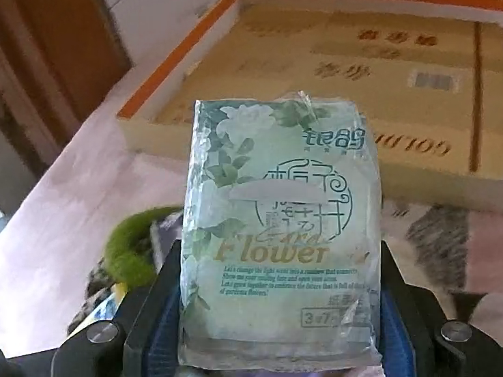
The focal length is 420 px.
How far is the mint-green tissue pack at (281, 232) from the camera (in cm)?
10.7
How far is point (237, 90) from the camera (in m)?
0.354
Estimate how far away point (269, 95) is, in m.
0.339
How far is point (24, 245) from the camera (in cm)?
27.4
